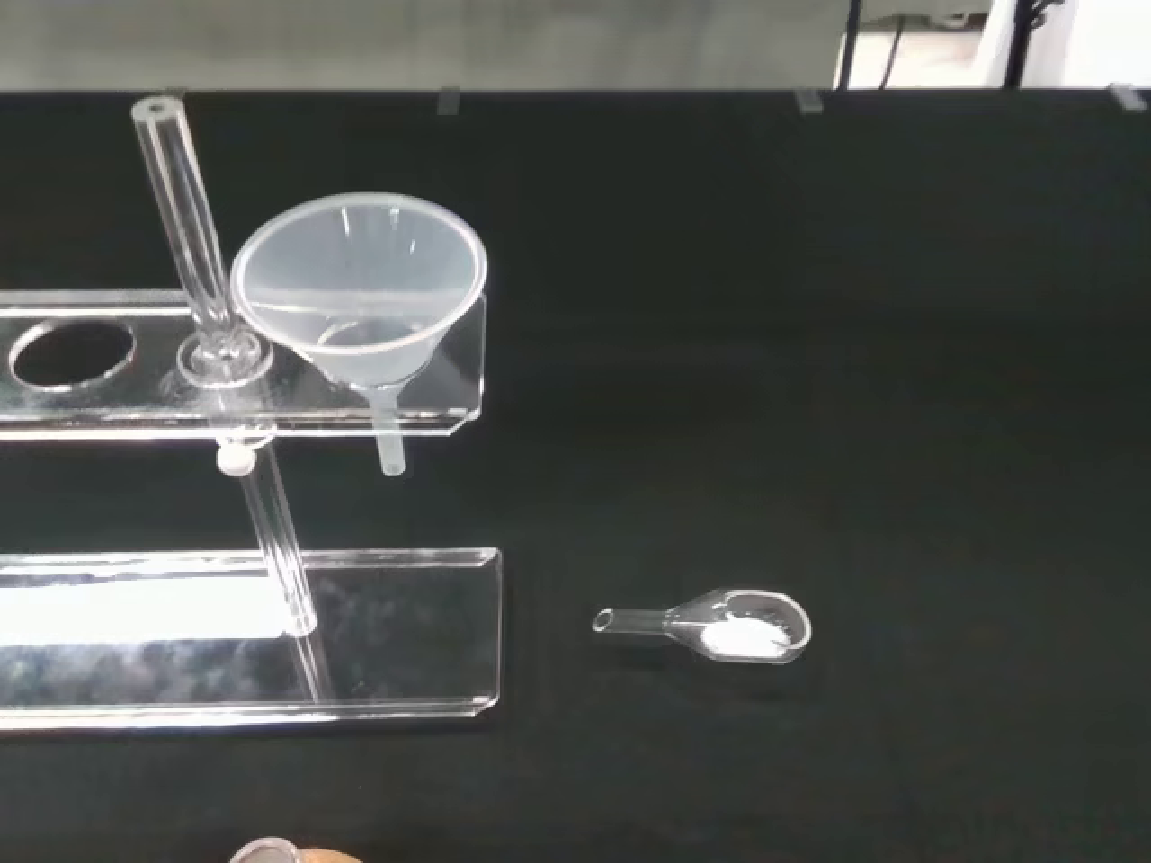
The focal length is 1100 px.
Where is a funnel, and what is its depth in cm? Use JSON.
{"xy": [353, 279], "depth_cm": 43.1}
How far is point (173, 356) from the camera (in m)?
0.42
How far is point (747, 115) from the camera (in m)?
0.94
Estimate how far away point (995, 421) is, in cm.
67.6
